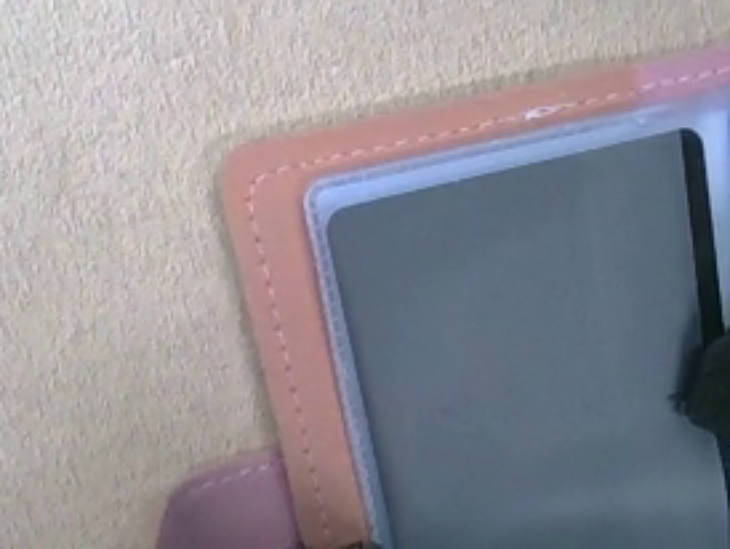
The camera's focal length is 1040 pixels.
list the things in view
stitched holder with a clear sleeve, dark grey insert, purple tab, black gripper tip, beige textured surface
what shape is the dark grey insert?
rectangular with rounded corners
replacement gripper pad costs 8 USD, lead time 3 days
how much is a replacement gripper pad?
A replacement gripper pad costs 8 USD.
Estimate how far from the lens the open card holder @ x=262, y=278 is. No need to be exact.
141 mm
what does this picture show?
A close-up of a pinkish-orange stitched holder with a clear sleeve and a dark grey insert, lying on a beige textured surface with a black gripper part at the right edge.
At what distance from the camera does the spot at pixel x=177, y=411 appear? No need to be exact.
141 mm
